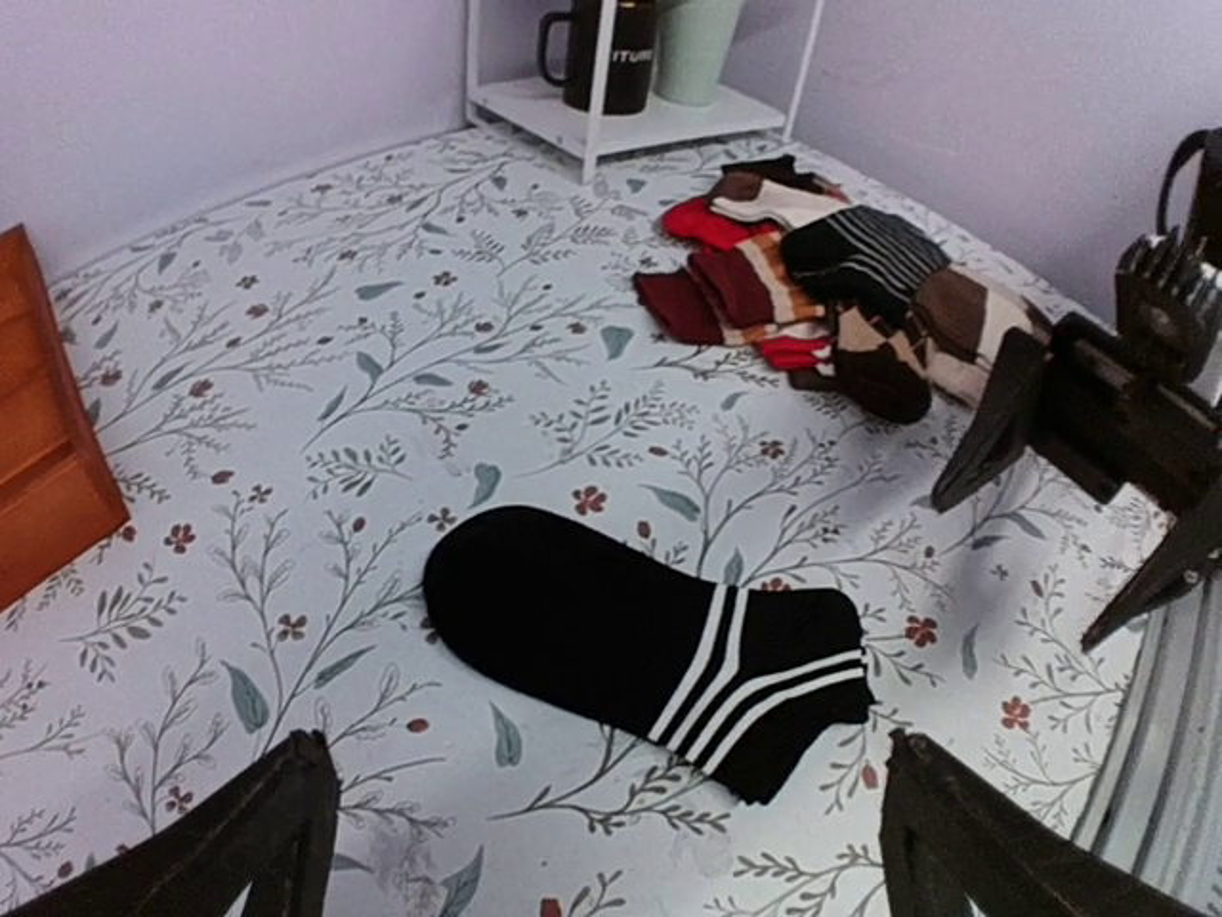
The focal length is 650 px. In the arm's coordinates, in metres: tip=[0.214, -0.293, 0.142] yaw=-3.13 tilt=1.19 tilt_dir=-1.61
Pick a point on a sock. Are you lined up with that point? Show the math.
Sock: pixel (732, 677)
Where the gripper would land, going straight down: (557, 867)
Gap right in the picture ~ 0.065 m
Gap up in the picture ~ 0.073 m
Picture right, in the arm's axes = (cos(yaw), sin(yaw)) = (cos(-3.13), sin(-3.13)) = (-1.000, -0.012)
Picture up, in the arm's axes = (-sin(yaw), cos(yaw)) = (0.012, -1.000)
Move = gap right * picture right + gap up * picture up = 0.065 * (-1.000, -0.012) + 0.073 * (0.012, -1.000) = (-0.064, -0.074) m
Goal = tip + move = (0.214, -0.293) + (-0.064, -0.074) = (0.150, -0.367) m
Length of the move = sqrt((-0.064)**2 + (-0.074)**2) = 0.098 m
Lined up (within 0.02 m)? 0.098 >= 0.02, so no
